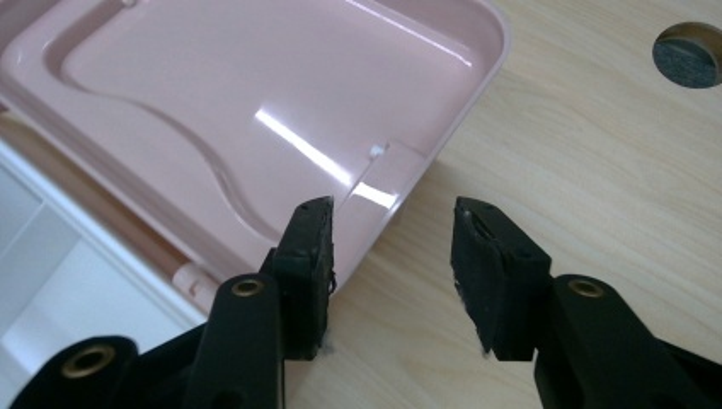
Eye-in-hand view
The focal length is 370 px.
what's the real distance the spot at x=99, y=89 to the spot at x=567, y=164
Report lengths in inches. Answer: 11 inches
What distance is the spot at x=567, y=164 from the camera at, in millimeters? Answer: 240 millimeters
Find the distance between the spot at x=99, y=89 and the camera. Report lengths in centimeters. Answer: 19 centimeters
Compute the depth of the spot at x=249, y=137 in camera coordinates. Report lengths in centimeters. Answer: 19 centimeters
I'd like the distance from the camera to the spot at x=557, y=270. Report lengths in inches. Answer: 9 inches
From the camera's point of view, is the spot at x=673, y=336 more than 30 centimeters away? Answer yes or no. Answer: no
